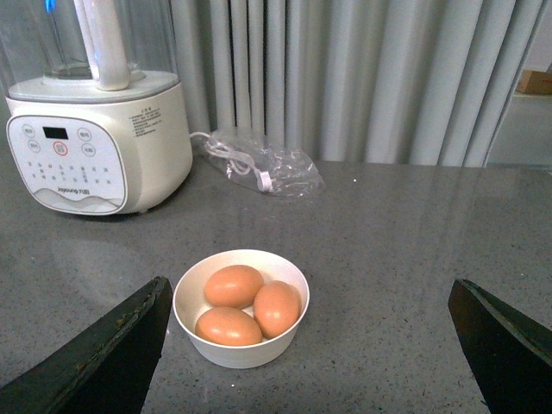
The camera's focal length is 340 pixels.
[INFO] true distance the spot at pixel (70, 164) to the spot at pixel (354, 147): 20.5 in.
[INFO] the spot at pixel (371, 301) distance from viewpoint: 14.2 in.
[INFO] distance camera to the spot at pixel (354, 147): 28.5 in.
[INFO] the spot at pixel (164, 377) camera distance: 11.1 in.
